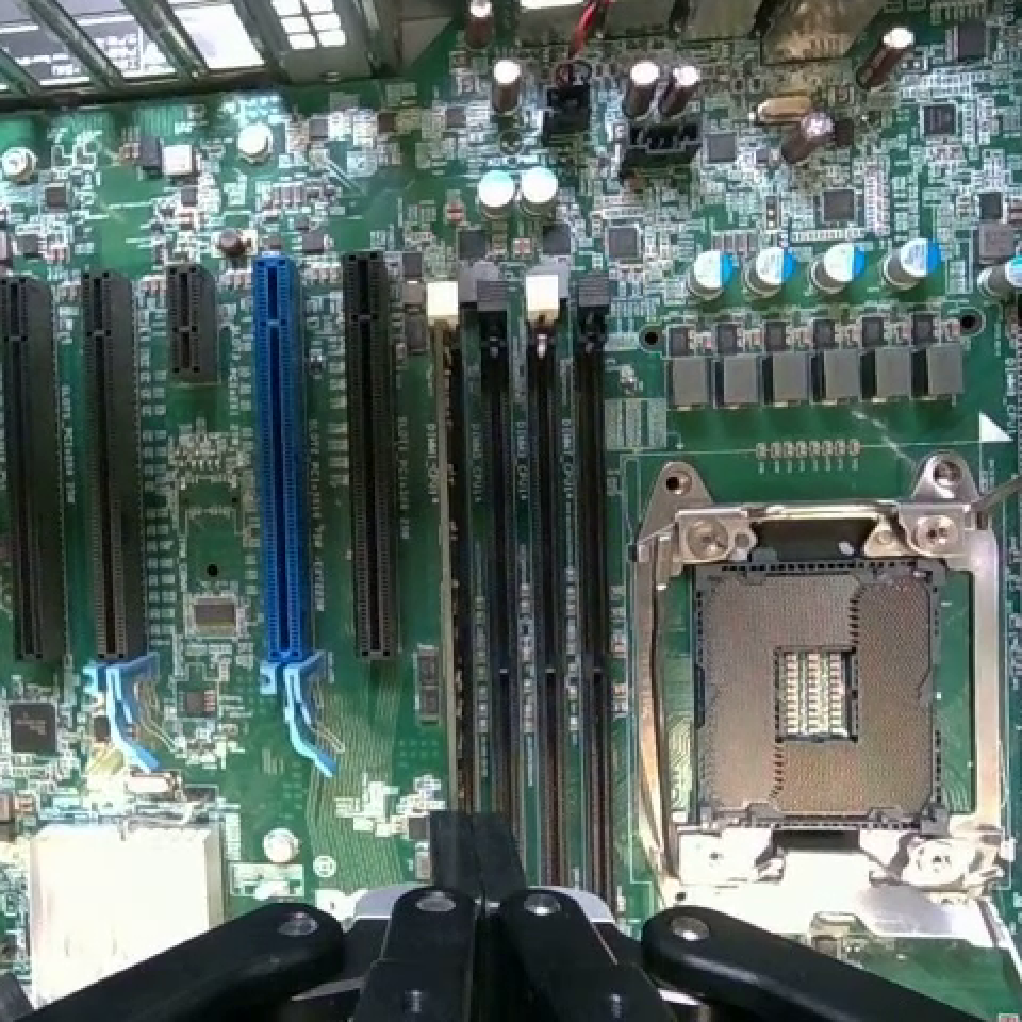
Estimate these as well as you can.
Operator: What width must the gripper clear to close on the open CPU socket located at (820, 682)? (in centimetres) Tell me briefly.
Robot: Somewhere near 7.7 cm.
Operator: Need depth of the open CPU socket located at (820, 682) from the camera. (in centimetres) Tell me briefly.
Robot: 18.3 cm or so.
